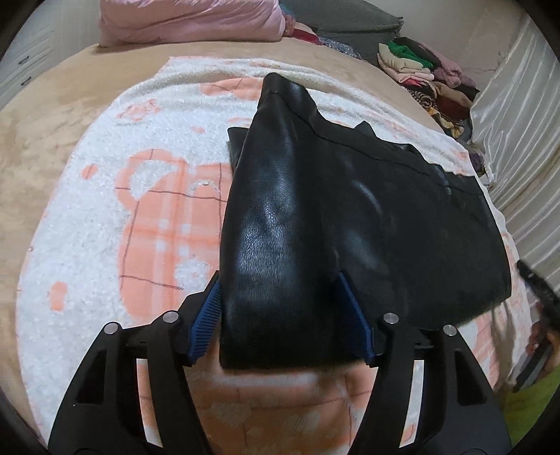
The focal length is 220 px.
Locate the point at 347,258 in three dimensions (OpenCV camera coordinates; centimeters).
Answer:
(4.7, 2.4, 14.0)

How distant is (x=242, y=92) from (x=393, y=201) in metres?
0.277

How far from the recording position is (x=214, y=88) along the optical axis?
0.943 feet

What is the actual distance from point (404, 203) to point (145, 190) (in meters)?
0.253

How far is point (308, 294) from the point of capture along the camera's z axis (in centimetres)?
11.1

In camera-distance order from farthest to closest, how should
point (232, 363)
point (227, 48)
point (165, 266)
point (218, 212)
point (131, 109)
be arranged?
1. point (227, 48)
2. point (131, 109)
3. point (218, 212)
4. point (165, 266)
5. point (232, 363)

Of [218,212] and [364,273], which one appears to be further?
[218,212]

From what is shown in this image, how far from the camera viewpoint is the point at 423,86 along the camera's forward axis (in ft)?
3.624

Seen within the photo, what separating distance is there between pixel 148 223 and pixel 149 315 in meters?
0.073

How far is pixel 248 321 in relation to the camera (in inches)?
3.89

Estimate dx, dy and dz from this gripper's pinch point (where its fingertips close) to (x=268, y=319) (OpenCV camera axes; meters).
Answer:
(-0.005, 0.014, -0.029)

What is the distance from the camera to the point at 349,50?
1.266 m

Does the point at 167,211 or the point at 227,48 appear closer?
the point at 167,211

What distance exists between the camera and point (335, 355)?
0.106 metres

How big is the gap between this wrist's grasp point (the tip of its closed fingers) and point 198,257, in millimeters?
60

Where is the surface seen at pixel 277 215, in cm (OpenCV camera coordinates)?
(0.0, -0.4, 12.4)

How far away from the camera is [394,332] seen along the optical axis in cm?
6.3

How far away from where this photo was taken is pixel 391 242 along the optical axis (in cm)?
16.6

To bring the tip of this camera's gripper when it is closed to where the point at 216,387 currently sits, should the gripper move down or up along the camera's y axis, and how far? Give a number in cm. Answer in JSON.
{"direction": "down", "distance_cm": 6.4}

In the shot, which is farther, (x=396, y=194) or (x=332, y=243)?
(x=396, y=194)

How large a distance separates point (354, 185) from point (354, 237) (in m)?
0.055

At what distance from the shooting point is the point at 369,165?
206 mm

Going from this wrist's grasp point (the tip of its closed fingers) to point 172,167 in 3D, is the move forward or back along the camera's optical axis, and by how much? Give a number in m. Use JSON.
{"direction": "forward", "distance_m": 0.055}

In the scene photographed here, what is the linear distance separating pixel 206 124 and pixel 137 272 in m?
0.191

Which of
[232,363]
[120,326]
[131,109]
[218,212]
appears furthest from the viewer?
[131,109]

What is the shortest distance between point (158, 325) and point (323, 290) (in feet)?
0.286

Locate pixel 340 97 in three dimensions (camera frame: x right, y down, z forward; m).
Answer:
(0.139, -0.285, 0.415)
